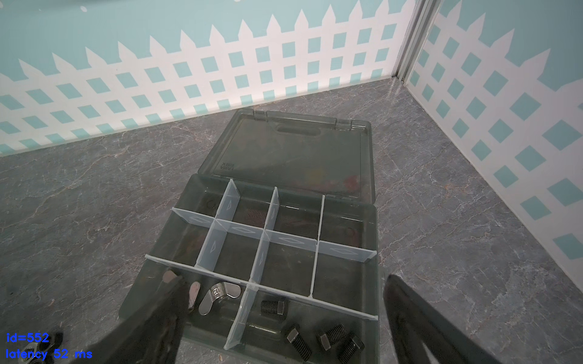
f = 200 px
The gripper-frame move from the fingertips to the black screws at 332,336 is 0.05 m right, 0.18 m down and 0.08 m forward.
